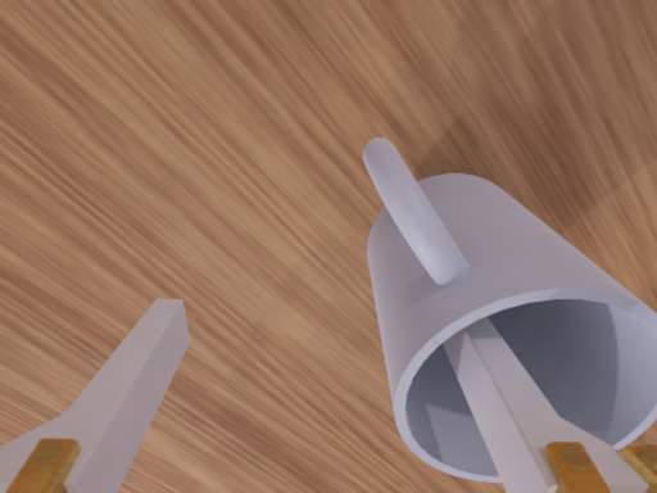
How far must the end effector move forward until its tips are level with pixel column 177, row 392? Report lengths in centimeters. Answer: 7.4
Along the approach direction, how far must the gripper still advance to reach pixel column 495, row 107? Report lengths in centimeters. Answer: 6.6
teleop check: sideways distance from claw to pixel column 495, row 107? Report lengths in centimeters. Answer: right by 7.2
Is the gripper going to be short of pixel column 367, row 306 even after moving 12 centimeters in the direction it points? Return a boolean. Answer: false
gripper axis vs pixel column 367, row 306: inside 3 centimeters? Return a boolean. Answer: false
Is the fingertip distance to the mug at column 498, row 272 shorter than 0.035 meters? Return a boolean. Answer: false
